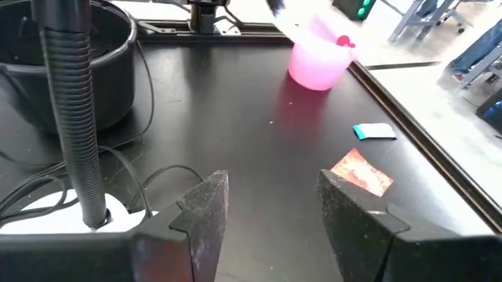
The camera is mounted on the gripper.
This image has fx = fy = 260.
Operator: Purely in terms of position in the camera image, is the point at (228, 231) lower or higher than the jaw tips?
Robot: lower
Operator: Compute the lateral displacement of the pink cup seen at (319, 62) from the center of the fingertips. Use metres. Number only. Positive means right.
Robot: 0.125
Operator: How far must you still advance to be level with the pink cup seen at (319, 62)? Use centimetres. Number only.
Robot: 42.8
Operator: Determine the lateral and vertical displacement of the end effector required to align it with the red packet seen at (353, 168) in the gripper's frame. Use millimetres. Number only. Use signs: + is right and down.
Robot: [165, 144]
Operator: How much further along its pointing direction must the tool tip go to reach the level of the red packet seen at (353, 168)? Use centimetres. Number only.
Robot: 29.3
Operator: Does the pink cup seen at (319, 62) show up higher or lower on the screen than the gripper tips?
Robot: higher
